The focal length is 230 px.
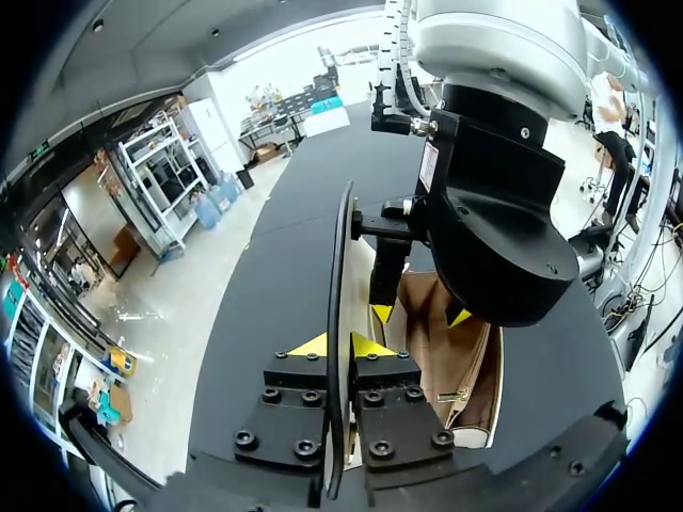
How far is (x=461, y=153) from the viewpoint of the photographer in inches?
3.62

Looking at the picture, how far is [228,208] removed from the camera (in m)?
3.199

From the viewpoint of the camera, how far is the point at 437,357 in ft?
0.784

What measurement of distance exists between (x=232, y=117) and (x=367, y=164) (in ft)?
16.683

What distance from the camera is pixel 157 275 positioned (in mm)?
2618

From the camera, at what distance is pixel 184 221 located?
307.2cm

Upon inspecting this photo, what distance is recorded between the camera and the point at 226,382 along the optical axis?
0.301 meters

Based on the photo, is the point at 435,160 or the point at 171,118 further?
the point at 171,118

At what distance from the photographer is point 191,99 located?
3.402 meters

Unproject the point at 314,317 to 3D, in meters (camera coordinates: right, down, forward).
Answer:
(-0.044, 0.102, 0.356)

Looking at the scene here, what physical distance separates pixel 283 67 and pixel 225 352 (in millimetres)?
5628

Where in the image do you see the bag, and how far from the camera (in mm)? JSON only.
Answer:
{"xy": [454, 367], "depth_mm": 222}

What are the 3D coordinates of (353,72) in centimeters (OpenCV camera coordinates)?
(27.9, -406.6, 382.7)

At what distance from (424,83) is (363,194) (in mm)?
4480

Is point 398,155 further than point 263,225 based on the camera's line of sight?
Yes

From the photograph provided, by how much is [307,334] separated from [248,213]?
287.2 cm

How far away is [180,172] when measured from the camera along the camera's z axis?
2.942 meters

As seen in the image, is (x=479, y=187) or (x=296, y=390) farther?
(x=479, y=187)
